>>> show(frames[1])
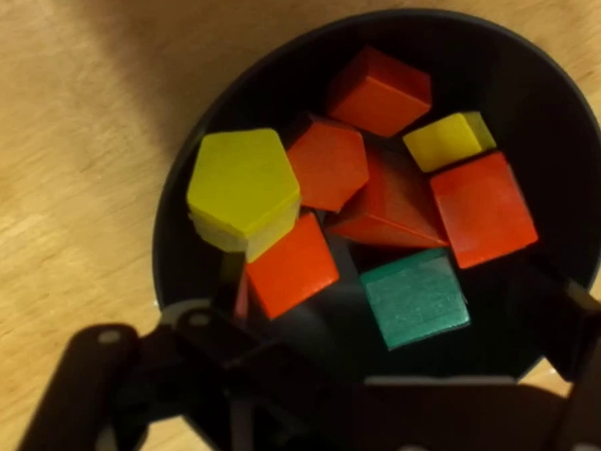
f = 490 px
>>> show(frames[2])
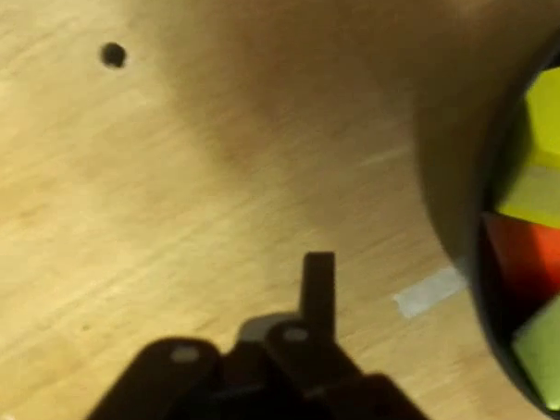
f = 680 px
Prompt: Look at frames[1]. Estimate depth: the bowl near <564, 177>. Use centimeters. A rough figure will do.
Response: 20cm

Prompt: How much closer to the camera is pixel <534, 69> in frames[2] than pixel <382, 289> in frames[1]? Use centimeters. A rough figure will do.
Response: 3cm

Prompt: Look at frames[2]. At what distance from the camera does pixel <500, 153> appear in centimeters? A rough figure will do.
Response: 22cm

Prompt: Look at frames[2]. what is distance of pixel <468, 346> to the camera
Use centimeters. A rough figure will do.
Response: 29cm

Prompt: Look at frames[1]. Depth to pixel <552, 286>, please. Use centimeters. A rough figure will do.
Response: 14cm

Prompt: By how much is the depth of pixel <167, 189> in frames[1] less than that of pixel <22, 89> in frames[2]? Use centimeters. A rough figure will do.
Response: 10cm

